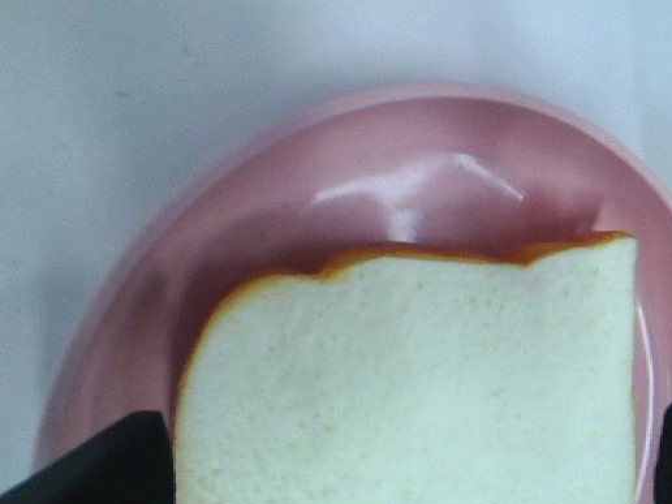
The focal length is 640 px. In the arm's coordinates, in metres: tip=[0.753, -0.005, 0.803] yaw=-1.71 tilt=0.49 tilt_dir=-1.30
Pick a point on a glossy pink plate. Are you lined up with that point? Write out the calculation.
Glossy pink plate: at (466, 168)
Spot straight below the gripper: (337, 386)
Offset right in the image ≈ 0.047 m
Offset up in the image ≈ 0.053 m
Image right, in the arm's axes = (cos(yaw), sin(yaw)) = (cos(-1.71), sin(-1.71)) = (-0.139, -0.990)
Image up, in the arm's axes = (-sin(yaw), cos(yaw)) = (0.990, -0.139)
Move = offset right · image right + offset up · image up = 0.047 · (-0.139, -0.990) + 0.053 · (0.990, -0.139) = (0.046, -0.054) m
Target = tip + move = (0.753, -0.005) + (0.046, -0.054) = (0.799, -0.059) m
Distance to move = √(0.046² + (-0.054)²) = 0.071 m
Lined up (within 0.02 m)? 0.071 ≥ 0.02, so no
